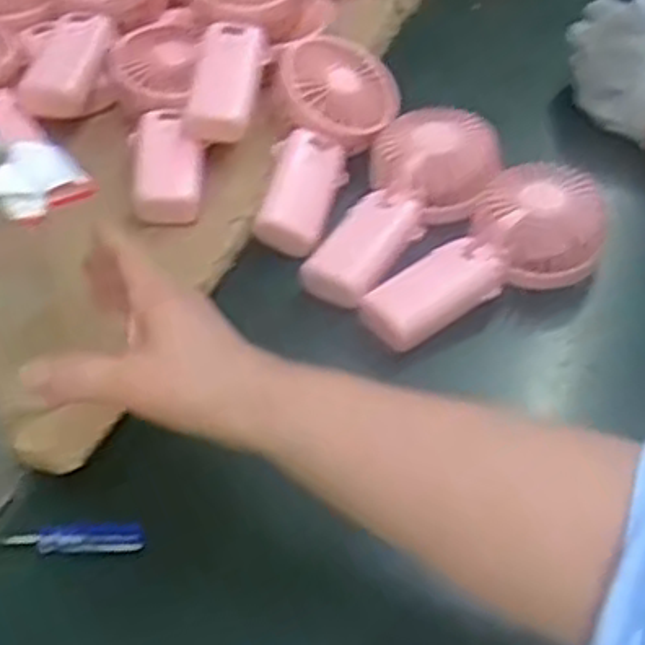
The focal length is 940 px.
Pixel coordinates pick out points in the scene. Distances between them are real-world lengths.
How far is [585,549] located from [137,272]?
0.24 meters

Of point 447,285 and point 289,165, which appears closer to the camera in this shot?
point 447,285

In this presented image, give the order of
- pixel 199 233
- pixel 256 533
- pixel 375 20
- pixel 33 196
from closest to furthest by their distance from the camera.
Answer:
1. pixel 33 196
2. pixel 256 533
3. pixel 199 233
4. pixel 375 20

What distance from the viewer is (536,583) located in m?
0.38

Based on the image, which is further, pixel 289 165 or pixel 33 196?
pixel 289 165

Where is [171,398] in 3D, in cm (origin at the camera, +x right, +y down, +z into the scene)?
(-6.8, 3.4, 42.3)

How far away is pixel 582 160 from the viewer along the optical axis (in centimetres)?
75.5

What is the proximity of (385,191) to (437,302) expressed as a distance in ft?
0.34

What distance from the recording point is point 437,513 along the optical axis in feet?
1.28

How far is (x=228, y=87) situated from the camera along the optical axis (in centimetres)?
64.4

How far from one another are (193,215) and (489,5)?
0.44m

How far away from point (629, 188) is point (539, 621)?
1.455 feet

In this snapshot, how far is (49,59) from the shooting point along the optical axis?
2.200 ft

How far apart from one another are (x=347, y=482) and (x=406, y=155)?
1.027ft

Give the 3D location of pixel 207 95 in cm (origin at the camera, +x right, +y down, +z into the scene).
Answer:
(-7.7, -15.2, 64.1)

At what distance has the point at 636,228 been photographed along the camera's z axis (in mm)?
732

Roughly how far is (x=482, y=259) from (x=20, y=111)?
0.33 metres

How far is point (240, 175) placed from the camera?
2.195 ft

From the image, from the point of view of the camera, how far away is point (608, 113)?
2.376 feet

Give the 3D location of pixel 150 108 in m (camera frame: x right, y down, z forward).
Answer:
(-0.119, -0.148, 0.659)

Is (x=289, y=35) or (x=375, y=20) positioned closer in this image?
(x=289, y=35)

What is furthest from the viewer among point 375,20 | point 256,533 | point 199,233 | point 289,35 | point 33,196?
point 375,20

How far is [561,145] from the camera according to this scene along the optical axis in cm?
76.4
